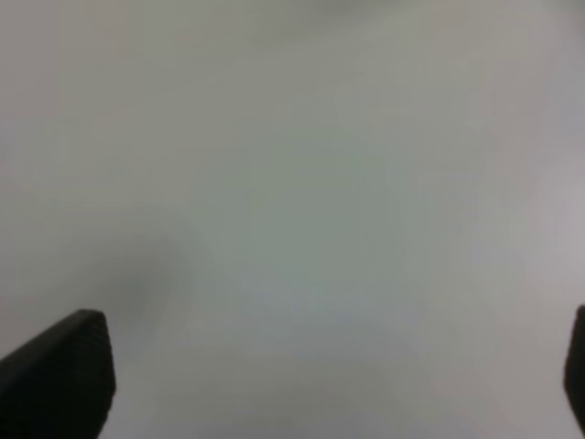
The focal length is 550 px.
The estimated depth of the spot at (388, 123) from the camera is 27.1 cm.
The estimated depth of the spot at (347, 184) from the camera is 26.6 cm.
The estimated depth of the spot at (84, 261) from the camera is 25.6 cm.
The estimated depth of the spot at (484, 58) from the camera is 27.7 cm.
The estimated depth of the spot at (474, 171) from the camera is 27.0 cm.
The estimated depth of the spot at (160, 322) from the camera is 25.4 cm.
